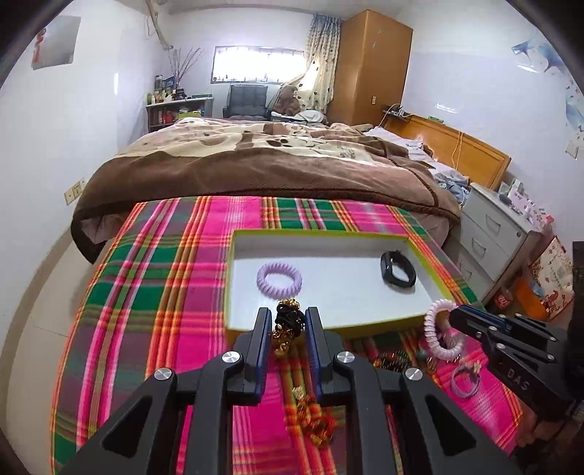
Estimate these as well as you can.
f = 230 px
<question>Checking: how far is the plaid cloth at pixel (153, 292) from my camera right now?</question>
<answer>About 0.230 m.</answer>
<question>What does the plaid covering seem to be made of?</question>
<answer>woven fabric</answer>
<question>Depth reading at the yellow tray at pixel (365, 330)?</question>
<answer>About 0.208 m.</answer>
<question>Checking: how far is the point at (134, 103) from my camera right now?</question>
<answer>About 1.446 m.</answer>
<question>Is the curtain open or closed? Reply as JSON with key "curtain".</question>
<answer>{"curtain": "open"}</answer>
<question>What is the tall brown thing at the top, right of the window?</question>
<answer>a wooden cupboard</answer>
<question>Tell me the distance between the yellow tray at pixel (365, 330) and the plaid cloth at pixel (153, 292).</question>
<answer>About 0.241 m.</answer>
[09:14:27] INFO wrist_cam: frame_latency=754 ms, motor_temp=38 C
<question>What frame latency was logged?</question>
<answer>The logged frame latency was 754 ms.</answer>
